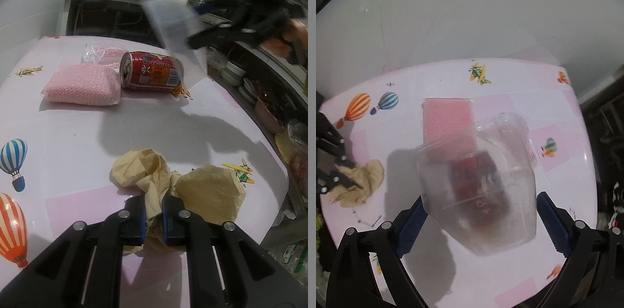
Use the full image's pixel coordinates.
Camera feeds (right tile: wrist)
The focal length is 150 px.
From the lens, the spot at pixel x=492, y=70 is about 0.303 m away.
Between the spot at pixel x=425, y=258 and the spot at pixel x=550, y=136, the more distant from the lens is the spot at pixel x=550, y=136.
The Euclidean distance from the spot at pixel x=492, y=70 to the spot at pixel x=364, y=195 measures 0.361 m.
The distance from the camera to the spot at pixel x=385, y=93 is 0.237 m.
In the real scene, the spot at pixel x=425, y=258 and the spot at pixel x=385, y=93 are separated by 0.305 m, point to point.
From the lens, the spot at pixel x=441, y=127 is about 0.215 m away.
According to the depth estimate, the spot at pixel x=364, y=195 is 0.175 m from the camera.
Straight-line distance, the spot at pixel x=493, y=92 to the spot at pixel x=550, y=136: 0.162 m.
